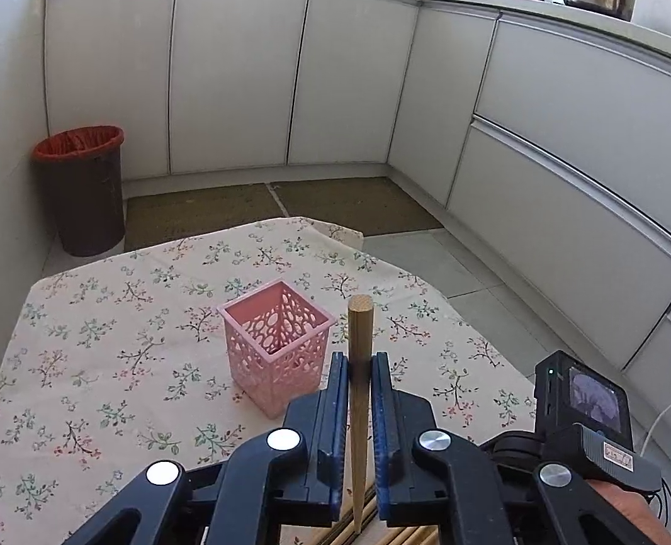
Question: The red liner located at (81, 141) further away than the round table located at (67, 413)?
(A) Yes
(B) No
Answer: (A)

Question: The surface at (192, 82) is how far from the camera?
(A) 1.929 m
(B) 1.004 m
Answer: (B)

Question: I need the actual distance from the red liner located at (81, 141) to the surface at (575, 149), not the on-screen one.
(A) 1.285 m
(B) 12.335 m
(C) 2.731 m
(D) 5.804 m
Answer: (A)

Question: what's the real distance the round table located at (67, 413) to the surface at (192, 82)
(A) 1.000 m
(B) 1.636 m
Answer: (A)

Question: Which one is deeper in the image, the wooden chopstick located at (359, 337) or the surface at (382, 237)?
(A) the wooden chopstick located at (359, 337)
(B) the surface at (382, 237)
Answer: (B)

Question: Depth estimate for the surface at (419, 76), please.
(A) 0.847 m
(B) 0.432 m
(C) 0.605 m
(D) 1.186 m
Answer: (D)

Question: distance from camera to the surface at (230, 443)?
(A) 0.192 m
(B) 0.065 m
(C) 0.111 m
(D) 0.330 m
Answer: (D)

